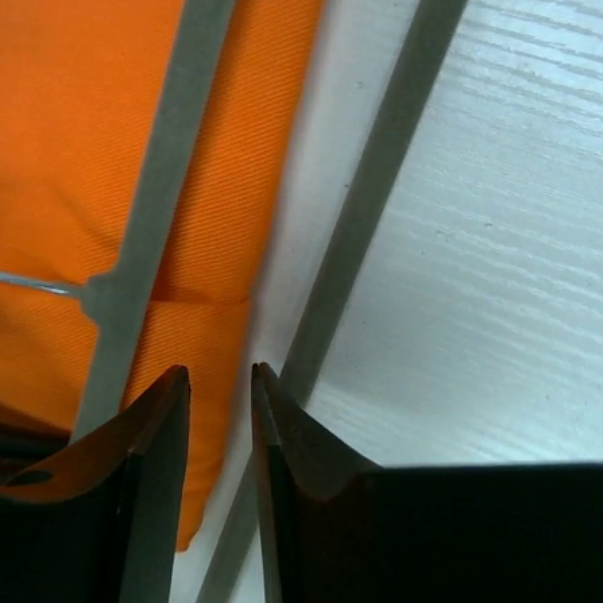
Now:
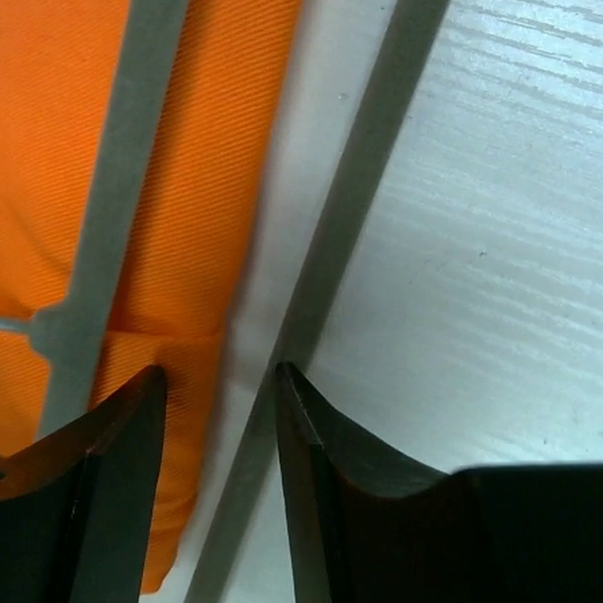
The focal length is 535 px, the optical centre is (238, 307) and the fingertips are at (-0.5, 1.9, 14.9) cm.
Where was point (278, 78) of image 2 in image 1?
[304, 67]
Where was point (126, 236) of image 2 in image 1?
[172, 209]
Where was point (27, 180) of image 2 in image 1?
[72, 162]
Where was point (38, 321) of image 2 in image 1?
[90, 287]
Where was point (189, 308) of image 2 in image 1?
[222, 279]
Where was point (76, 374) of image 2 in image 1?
[121, 339]
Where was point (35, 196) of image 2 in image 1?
[80, 176]
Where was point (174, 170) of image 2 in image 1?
[212, 150]
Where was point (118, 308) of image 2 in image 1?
[161, 278]
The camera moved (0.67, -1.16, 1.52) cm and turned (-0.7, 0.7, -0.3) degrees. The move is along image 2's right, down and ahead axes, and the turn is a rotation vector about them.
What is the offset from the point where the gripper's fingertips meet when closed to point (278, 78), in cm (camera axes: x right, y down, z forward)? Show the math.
Match in image 1: (304, 67)
Lens distortion: small
Corrected for the turn = (304, 67) rotated by (0.7, -0.7, 0.3) degrees = (299, 60)
Shift in x = 299 - 278 = 21 px
Pixels from centre = 299 - 238 = 61 px
Depth = (focal length × move right - pixels from centre × move ahead) / shift = (535 × 0.67 - 61 × 1.52) / 21 = (358.45 - 92.72) / 21 = 265.73 / 21 = 12.7 cm
Right of the camera = (x - centre x) × depth / focal length = (278 - 238) × 12.7 / 535 = 0.9 cm
Down from the camera = (y - centre y) × depth / focal length = (78 - 307) × 12.7 / 535 = -5.4 cm
From the fingertips = (right, down, depth) - fingertips = (0.9, -5.4, 12.7) - (-0.5, 1.9, 14.9) = (1.4, -7.3, -2.2) cm
Would the fingertips close on that exact spot? no
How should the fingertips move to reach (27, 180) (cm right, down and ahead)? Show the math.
Match in image 1: (72, 162)
Lens distortion: small
Corrected for the turn = (72, 162) rotated by (0.7, -0.7, 0.3) degrees = (65, 153)
Shift in x = 65 - 27 = 38 px
Pixels from centre = 65 - 238 = -173 px
Depth = (focal length × move right - pixels from centre × move ahead) / shift = (535 × 0.67 - (-173) × 1.52) / 38 = (358.45 - (-262.96)) / 38 = 621.41 / 38 = 16.4 cm
Right of the camera = (x - centre x) × depth / focal length = (27 - 238) × 16.4 / 535 = -6.5 cm
Down from the camera = (y - centre y) × depth / focal length = (180 - 307) × 16.4 / 535 = -3.9 cm
From the fingertips = (right, down, depth) - fingertips = (-6.5, -3.9, 16.4) - (-0.5, 1.9, 14.9) = (-6.0, -5.8, 1.5) cm
Would the fingertips close on that exact spot? no
